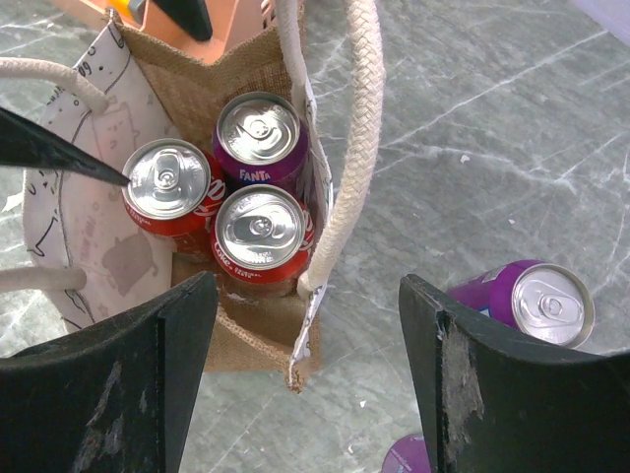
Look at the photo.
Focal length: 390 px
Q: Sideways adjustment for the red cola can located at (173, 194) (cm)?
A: Best guess: 8.8cm left.
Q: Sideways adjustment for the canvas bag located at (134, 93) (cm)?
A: Best guess: 12.4cm left.
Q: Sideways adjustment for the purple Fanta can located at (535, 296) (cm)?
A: Best guess: 13.6cm right.
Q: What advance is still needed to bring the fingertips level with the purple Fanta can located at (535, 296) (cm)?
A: The purple Fanta can located at (535, 296) is 4.1cm ahead.
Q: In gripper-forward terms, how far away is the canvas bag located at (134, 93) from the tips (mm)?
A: Something like 155mm.
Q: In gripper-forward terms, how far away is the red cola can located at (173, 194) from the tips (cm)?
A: 8.6cm or so.
